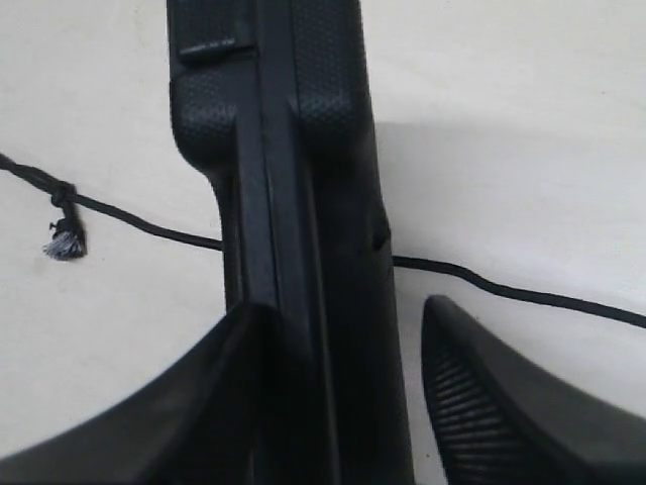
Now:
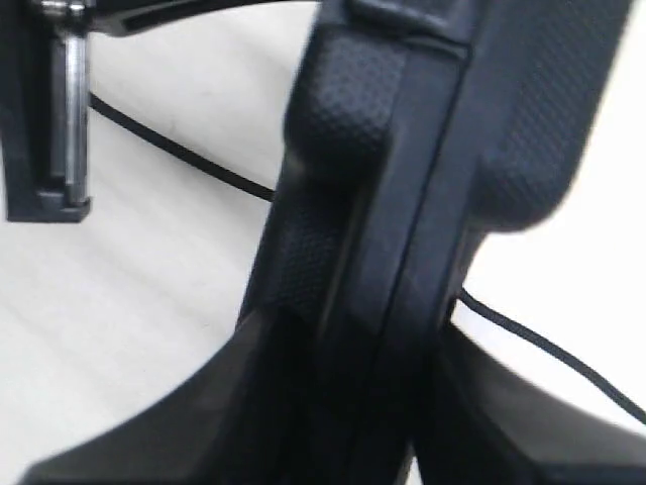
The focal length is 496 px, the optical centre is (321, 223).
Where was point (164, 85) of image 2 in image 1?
[179, 184]
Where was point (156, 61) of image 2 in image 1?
[169, 168]
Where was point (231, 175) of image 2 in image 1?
hidden
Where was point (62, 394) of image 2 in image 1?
hidden
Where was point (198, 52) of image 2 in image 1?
hidden
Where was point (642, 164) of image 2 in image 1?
[613, 91]
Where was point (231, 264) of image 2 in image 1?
hidden
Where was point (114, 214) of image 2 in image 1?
[172, 299]
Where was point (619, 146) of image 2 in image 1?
[581, 84]
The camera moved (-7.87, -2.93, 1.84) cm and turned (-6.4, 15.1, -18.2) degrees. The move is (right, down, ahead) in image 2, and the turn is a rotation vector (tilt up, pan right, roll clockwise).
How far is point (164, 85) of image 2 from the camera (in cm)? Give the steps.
Same point in image 1: (179, 184)
Lens distortion: small
Corrected for the turn = (179, 184) rotated by (6.4, -15.1, 18.2) degrees = (52, 49)
Disparity in x = 52 - 164 = -112 px
Pixels from centre = 52 - 321 = -269 px
Depth = (focal length · move right - pixels from centre · move ahead) / disparity = (496 · (-7.87) - (-269) · 1.84) / (-112) = (-3903.52 - (-494.96)) / (-112) = -3408.56 / (-112) = 30.4 cm
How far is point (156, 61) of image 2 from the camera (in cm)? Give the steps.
Same point in image 1: (169, 168)
Lens distortion: small
Corrected for the turn = (169, 168) rotated by (6.4, -15.1, 18.2) degrees = (45, 26)
Disparity in x = 45 - 156 = -111 px
Pixels from centre = 45 - 321 = -276 px
Depth = (focal length · move right - pixels from centre · move ahead) / disparity = (496 · (-7.87) - (-276) · 1.84) / (-111) = (-3903.52 - (-507.84)) / (-111) = -3395.68 / (-111) = 30.6 cm
